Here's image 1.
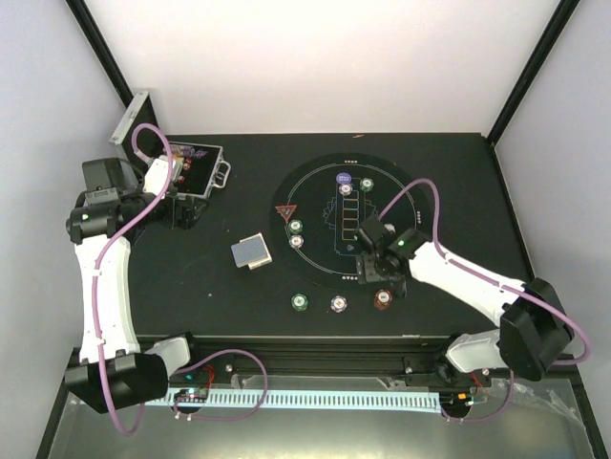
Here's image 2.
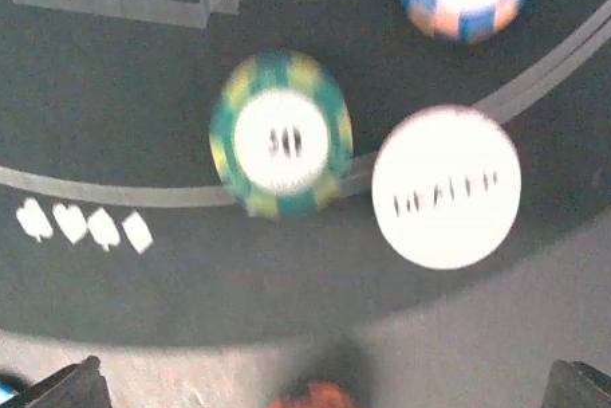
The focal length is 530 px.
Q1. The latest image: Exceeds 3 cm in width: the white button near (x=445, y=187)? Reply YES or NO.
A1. YES

